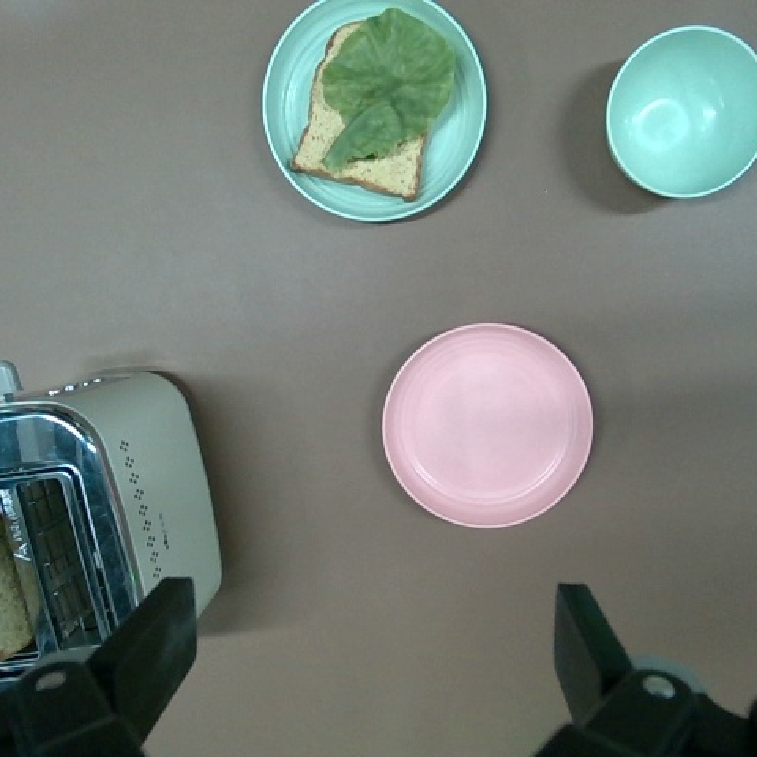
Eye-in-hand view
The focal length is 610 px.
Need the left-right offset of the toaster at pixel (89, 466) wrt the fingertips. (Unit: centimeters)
22.6 to the left
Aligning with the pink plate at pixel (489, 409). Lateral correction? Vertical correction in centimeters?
8.2 to the right; 0.1 up
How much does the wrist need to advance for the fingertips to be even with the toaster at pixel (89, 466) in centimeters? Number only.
27.4
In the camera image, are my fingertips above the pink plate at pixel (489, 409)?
no
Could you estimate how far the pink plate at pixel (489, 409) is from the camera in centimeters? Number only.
59.7
